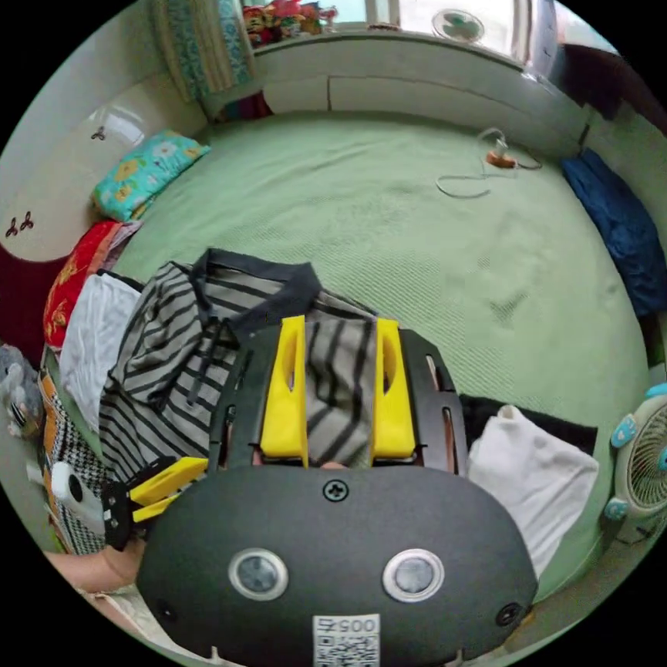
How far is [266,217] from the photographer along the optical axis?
0.477 meters

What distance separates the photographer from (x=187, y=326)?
0.365 m

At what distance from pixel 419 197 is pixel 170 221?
2.654ft

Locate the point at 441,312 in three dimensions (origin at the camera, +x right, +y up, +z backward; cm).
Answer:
(17.9, 3.4, -32.8)

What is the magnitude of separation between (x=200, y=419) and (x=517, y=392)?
53.2 centimetres

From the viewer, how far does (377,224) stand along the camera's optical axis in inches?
16.87

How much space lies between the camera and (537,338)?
0.284 m

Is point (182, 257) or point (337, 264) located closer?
point (337, 264)

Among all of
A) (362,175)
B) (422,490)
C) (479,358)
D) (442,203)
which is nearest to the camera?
(422,490)

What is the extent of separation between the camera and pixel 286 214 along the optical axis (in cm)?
47.5

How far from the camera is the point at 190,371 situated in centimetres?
35.0

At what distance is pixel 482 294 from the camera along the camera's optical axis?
1.087 feet

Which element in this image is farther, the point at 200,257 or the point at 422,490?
the point at 200,257

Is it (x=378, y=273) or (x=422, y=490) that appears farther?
(x=378, y=273)

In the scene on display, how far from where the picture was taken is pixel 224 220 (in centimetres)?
49.9

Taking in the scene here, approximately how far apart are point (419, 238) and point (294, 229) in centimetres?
27.5

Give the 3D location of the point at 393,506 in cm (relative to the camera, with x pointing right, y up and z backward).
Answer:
(1.4, -4.3, -4.2)

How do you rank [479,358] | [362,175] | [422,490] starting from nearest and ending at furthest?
[422,490] < [479,358] < [362,175]

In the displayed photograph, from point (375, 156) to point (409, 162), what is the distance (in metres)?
0.117

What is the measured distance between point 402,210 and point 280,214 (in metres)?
0.298

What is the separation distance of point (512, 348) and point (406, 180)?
51.4 centimetres

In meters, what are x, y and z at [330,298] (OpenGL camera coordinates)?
(-0.005, 0.058, -0.345)

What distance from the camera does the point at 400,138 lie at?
2.024ft
